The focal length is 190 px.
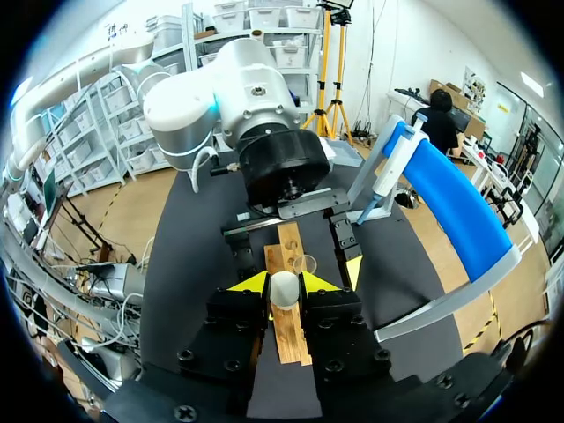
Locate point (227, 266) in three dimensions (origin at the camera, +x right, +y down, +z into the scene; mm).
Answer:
(-122, 129, 366)

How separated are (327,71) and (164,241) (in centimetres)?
230.4

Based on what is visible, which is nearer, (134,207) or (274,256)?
(274,256)

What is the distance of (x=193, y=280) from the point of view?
1.110 feet

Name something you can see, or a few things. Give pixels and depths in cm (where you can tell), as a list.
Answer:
- white stopper (285, 290)
- pipette (388, 172): 24.4 cm
- blue stand (458, 203)

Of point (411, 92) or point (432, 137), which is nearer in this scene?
point (432, 137)

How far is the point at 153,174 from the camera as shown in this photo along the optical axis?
1.883 metres

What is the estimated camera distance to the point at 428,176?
0.199 m

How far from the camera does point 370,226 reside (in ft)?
1.411

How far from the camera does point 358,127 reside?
240.6cm

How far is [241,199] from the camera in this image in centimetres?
50.0

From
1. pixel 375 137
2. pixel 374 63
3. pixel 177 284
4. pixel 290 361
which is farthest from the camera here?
pixel 375 137

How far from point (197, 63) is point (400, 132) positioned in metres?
1.787

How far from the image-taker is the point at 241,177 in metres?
0.567

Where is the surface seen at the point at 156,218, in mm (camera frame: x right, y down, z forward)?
(-1206, 116, 1433)

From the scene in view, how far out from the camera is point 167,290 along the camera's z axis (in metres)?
0.316

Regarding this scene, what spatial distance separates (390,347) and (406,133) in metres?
0.369

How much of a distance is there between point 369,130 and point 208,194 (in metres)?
2.660
